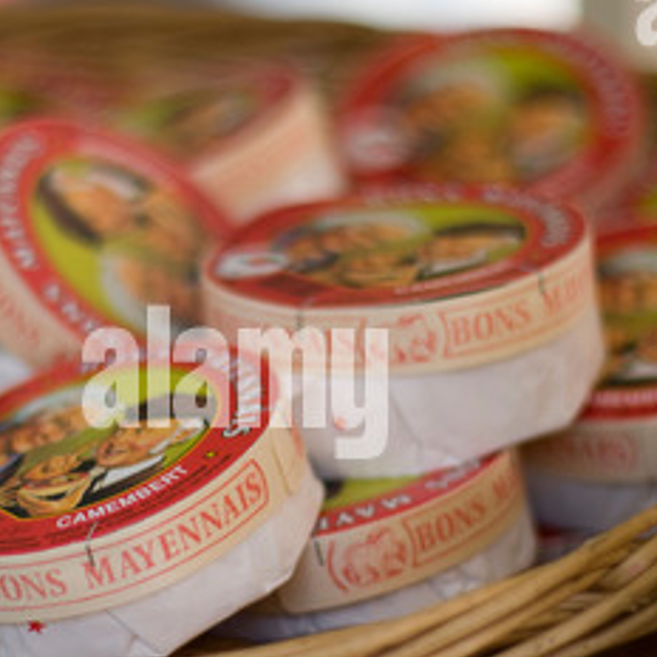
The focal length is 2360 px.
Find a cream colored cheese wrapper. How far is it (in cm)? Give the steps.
Location: (426, 318)
Edges: (205, 307), (601, 335)
Apparent size = √((601 - 205)² + (335 - 307)²) = 397 px
Physical size ≈ 11.1 cm
Distance from the camera = focal length × physical size / apparent size = 2360 × 11.1 / 397 = 66.0 cm
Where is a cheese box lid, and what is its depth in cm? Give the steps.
Location: (412, 273)
Edges: (205, 273), (590, 270)
Apparent size = √((590 - 205)² + (273 - 270)²) = 385 px
Physical size ≈ 11.2 cm
Distance from the camera = focal length × physical size / apparent size = 2360 × 11.2 / 385 = 68.7 cm
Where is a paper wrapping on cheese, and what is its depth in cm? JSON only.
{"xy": [109, 508], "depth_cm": 61.0}
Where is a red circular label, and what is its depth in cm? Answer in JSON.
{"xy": [83, 457], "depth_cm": 64.8}
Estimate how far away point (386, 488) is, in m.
0.65
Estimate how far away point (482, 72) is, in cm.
91.0
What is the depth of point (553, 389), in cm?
65.9
